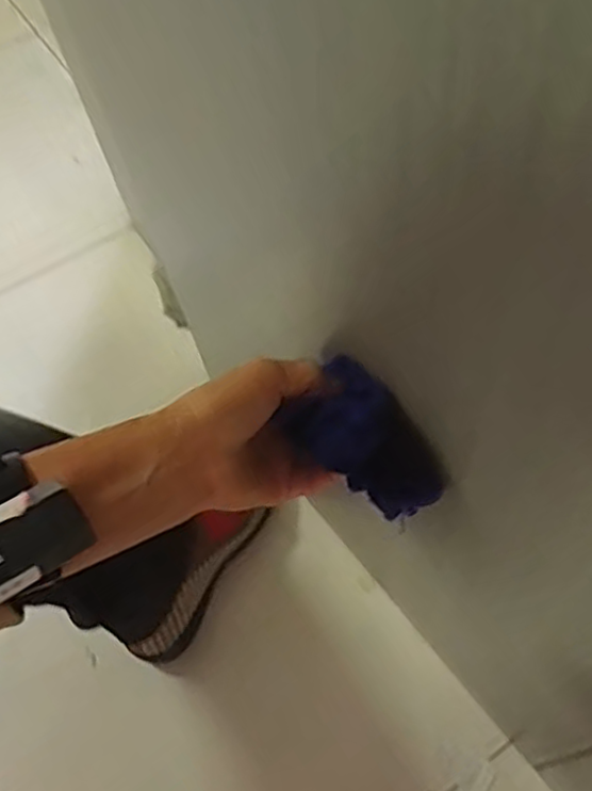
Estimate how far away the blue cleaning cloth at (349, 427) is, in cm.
39.6
